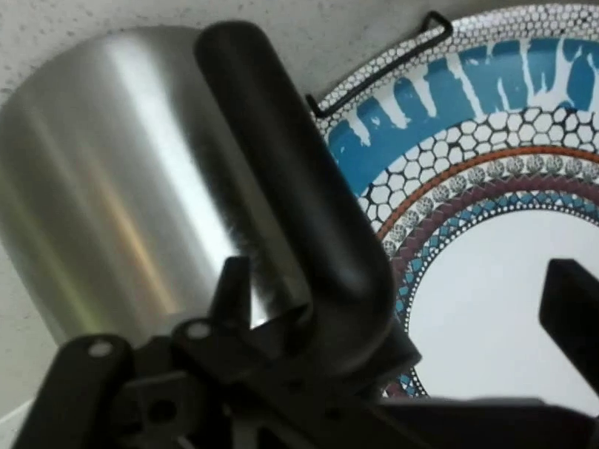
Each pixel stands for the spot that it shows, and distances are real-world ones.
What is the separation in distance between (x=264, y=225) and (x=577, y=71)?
223mm

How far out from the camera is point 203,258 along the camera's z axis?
0.203m

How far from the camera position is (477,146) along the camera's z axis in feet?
1.082

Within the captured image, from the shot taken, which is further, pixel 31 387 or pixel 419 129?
pixel 31 387

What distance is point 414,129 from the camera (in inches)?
12.76

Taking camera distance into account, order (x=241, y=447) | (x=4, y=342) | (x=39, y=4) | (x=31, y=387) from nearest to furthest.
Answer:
(x=241, y=447)
(x=39, y=4)
(x=4, y=342)
(x=31, y=387)

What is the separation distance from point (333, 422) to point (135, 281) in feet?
0.449

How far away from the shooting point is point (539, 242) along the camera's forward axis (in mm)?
353

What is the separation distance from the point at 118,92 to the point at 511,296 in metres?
0.280

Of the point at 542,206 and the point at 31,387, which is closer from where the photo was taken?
the point at 542,206

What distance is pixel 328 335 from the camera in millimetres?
174

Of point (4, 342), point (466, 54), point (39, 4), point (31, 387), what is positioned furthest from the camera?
point (31, 387)

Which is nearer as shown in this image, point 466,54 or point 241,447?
point 241,447

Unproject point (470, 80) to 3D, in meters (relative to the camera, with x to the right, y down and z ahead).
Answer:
(0.100, -0.084, 0.316)

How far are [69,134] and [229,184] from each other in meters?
0.064

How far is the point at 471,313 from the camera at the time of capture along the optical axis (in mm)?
367

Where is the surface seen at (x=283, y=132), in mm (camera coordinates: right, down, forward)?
(-5, -31, 183)

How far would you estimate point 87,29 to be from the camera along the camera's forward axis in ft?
0.722

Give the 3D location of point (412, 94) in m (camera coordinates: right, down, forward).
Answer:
(0.066, -0.076, 0.318)

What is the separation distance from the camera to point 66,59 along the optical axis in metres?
0.215

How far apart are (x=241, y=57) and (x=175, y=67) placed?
1.69 inches

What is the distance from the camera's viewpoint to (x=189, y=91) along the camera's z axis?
0.220 metres
